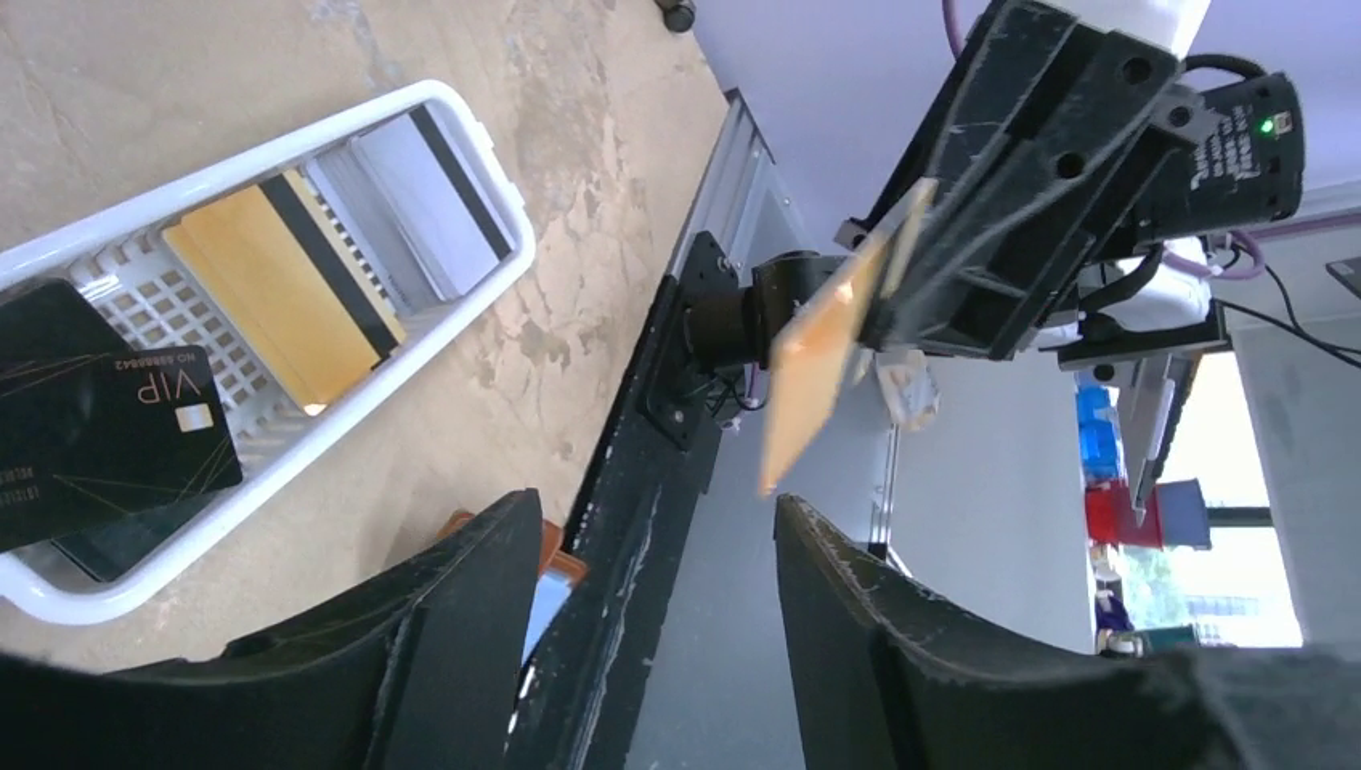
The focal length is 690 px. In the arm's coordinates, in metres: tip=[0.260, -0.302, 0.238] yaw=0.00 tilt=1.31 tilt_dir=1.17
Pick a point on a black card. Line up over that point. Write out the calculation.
Black card: pixel (116, 437)
Where the gripper would land: (244, 528)
Gap right in the image ≈ -0.042 m
Gap up in the image ≈ 0.027 m
Image right, in the arm's axes = (cos(yaw), sin(yaw)) = (cos(0.00), sin(0.00)) = (1.000, 0.000)
Image up, in the arm's axes = (-sin(yaw), cos(yaw)) = (0.000, 1.000)
Move = gap right × image right + gap up × image up = -0.042 × (1.000, 0.000) + 0.027 × (0.000, 1.000) = (-0.042, 0.027) m
Target = tip + move = (0.260, -0.302) + (-0.042, 0.027) = (0.218, -0.275) m
Length of the move = √((-0.042)² + 0.027²) = 0.050 m
Lined up before the move (within 0.02 m)? 0.050 ≥ 0.02, so no
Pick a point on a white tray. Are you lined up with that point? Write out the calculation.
White tray: pixel (97, 247)
Where the gripper would land: (244, 528)
Gap right in the image ≈ -0.059 m
Gap up in the image ≈ 0.087 m
Image right, in the arm's axes = (cos(yaw), sin(yaw)) = (cos(0.00), sin(0.00)) = (1.000, 0.000)
Image up, in the arm's axes = (-sin(yaw), cos(yaw)) = (0.000, 1.000)
Move = gap right × image right + gap up × image up = -0.059 × (1.000, 0.000) + 0.087 × (0.000, 1.000) = (-0.059, 0.087) m
Target = tip + move = (0.260, -0.302) + (-0.059, 0.087) = (0.201, -0.215) m
Length of the move = √((-0.059)² + 0.087²) = 0.105 m
Lined up (within 0.02 m)? 0.105 ≥ 0.02, so no
